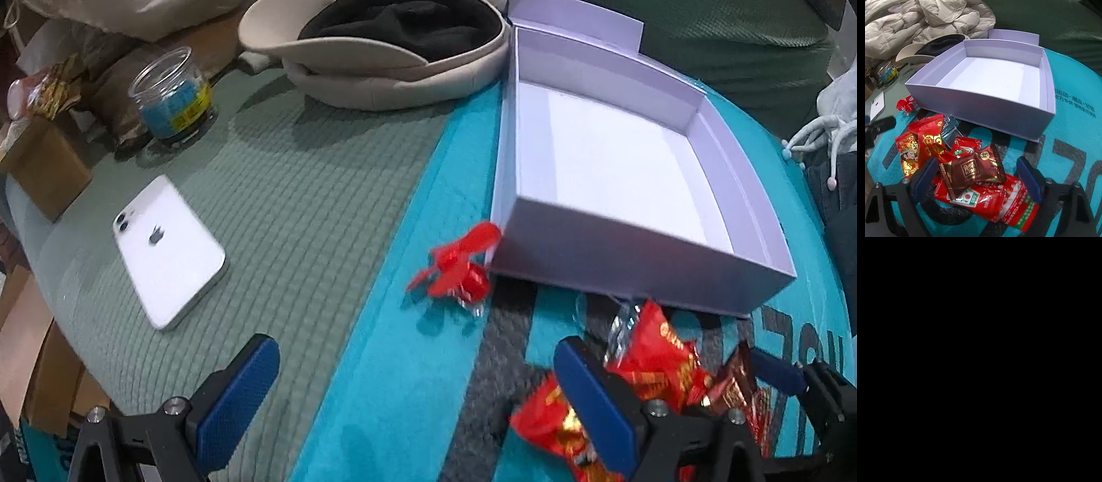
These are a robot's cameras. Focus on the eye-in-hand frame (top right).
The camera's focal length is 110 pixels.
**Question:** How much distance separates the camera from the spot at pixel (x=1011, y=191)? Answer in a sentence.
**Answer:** The camera is separated from the spot at pixel (x=1011, y=191) by 0.098 meters.

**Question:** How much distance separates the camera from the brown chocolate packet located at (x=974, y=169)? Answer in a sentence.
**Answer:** The camera is separated from the brown chocolate packet located at (x=974, y=169) by 0.099 meters.

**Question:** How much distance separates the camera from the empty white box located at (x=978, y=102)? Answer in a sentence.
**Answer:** The camera is separated from the empty white box located at (x=978, y=102) by 0.123 meters.

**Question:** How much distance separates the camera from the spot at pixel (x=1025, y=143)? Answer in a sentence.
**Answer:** The camera is separated from the spot at pixel (x=1025, y=143) by 0.140 meters.

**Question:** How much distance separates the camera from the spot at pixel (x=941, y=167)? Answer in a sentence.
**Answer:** The camera is separated from the spot at pixel (x=941, y=167) by 0.108 meters.

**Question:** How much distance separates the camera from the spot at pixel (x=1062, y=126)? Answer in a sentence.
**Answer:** The camera is separated from the spot at pixel (x=1062, y=126) by 0.147 meters.

